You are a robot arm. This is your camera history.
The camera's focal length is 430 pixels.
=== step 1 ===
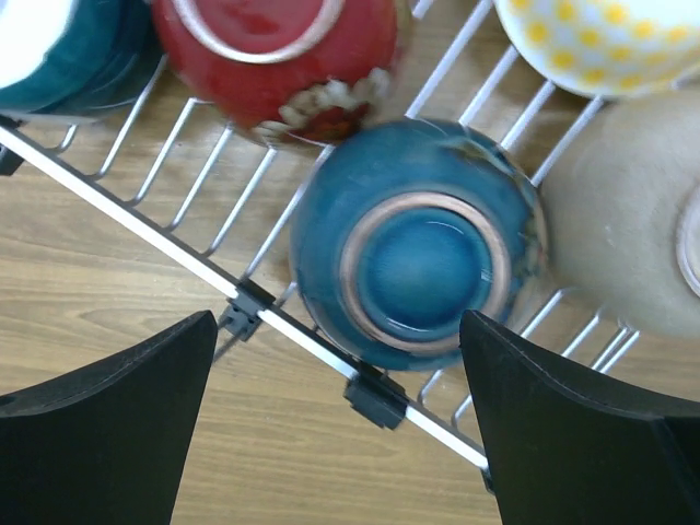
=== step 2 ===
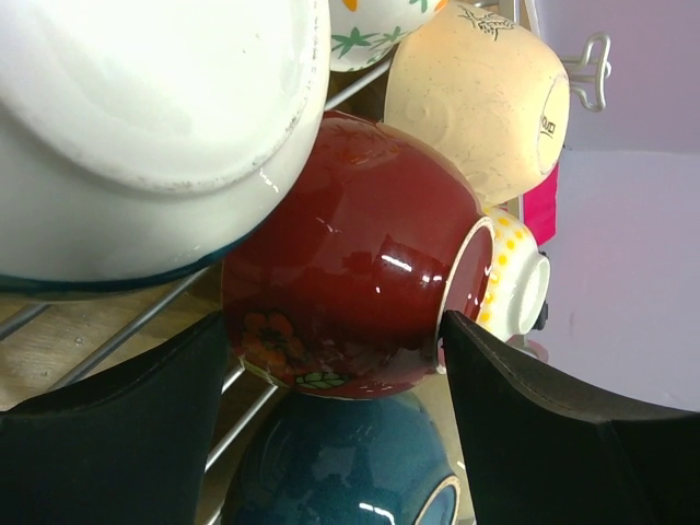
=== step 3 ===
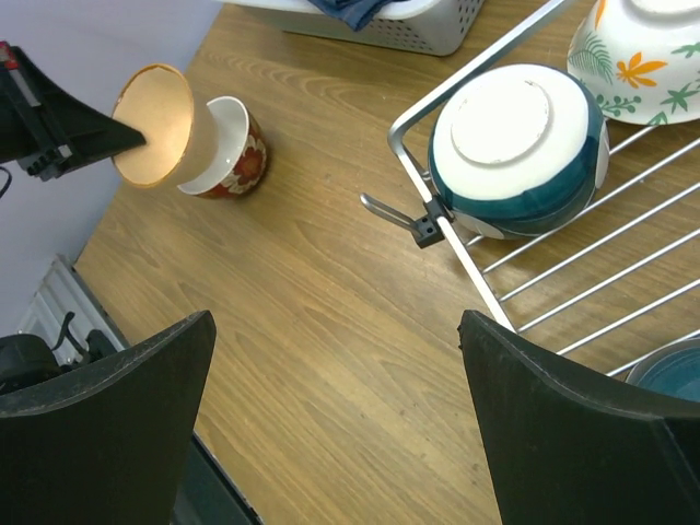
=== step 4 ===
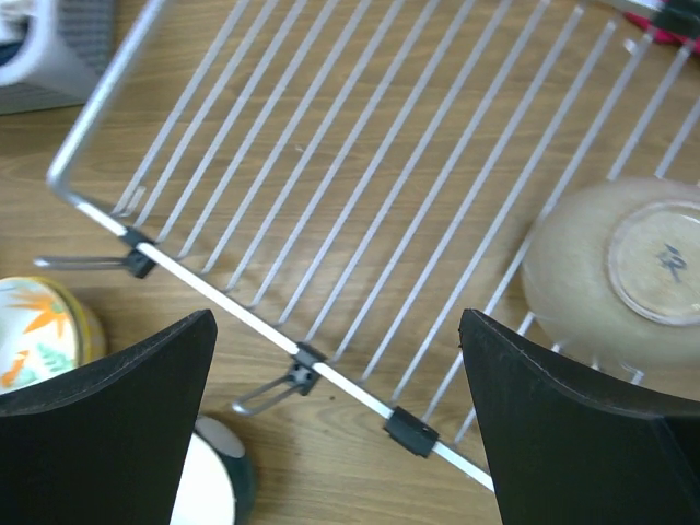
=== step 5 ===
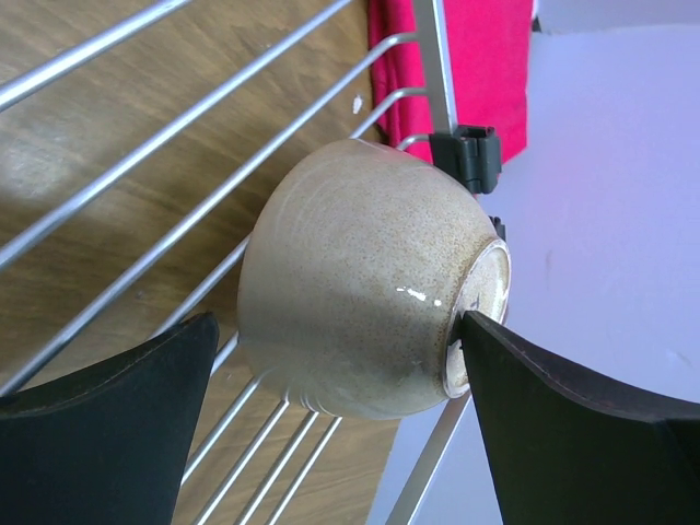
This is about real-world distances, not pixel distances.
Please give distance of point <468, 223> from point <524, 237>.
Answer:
Approx. 33.5 centimeters.
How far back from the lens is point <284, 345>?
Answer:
Approx. 13.1 centimeters.
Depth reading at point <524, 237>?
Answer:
Approx. 44.0 centimeters.
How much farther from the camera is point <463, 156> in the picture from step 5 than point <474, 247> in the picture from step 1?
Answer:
3.7 centimeters.
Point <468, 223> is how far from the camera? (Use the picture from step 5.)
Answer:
Approx. 13.5 centimeters.
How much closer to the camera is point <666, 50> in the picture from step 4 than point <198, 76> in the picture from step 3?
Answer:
31.1 centimeters.
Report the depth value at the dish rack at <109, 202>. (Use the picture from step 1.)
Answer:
Approx. 20.6 centimeters.
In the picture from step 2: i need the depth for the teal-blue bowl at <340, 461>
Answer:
Approx. 16.9 centimeters.
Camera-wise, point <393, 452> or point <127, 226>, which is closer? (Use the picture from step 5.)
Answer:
Point <127, 226>.
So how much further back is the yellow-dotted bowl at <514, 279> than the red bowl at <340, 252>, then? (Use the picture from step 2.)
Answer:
Approx. 13.6 centimeters.
